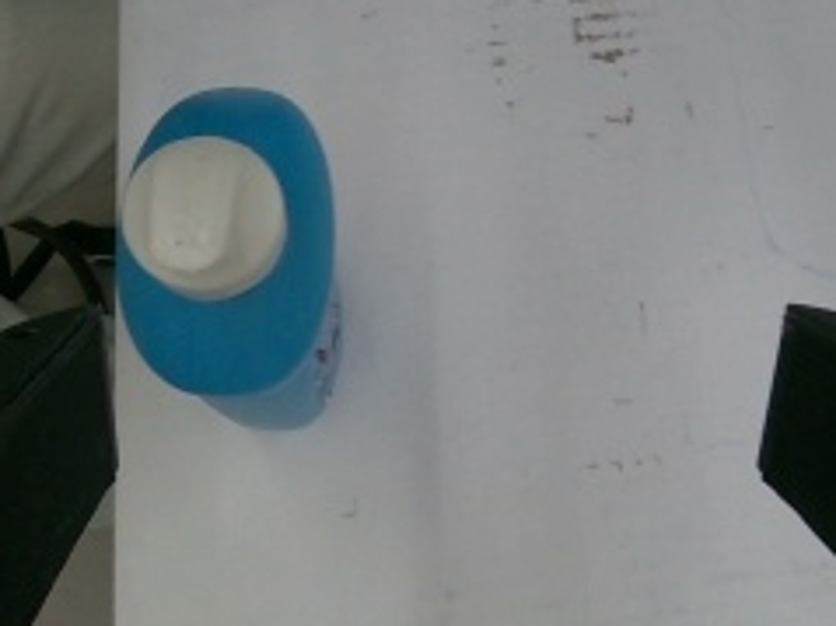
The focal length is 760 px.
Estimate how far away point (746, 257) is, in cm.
35.4
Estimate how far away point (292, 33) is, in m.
0.374
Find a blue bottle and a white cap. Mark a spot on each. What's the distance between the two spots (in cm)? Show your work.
Blue bottle: at (225, 260), depth ≈ 14.8 cm
White cap: at (204, 201), depth ≈ 14.7 cm
Difference in the image plane ≈ 1.2 cm
Depth difference = 14.8 - 14.7 = 0.1 cm
Total distance = √(difference in the image plane² + depth difference²) = √(1.2² + 0.1²) = 1.2 cm
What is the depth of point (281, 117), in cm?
19.1
